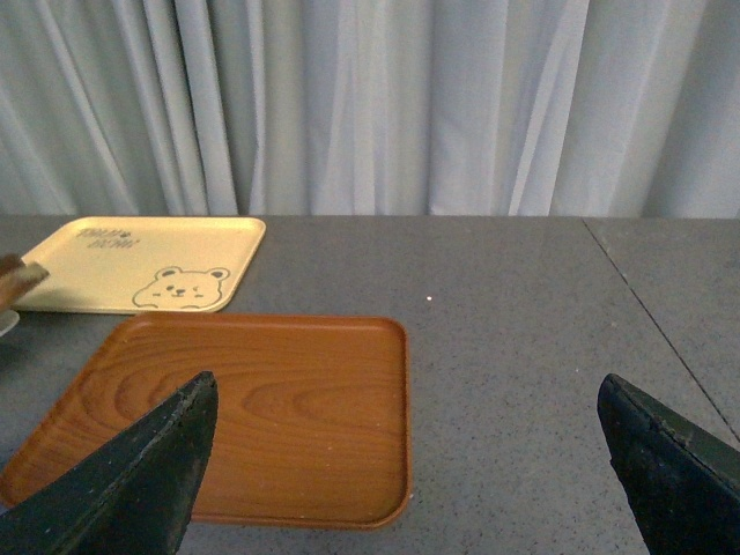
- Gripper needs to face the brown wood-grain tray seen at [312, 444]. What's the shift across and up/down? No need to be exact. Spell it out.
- left: five centimetres; down: twenty-three centimetres
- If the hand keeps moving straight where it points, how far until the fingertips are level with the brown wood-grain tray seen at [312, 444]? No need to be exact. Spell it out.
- eighteen centimetres
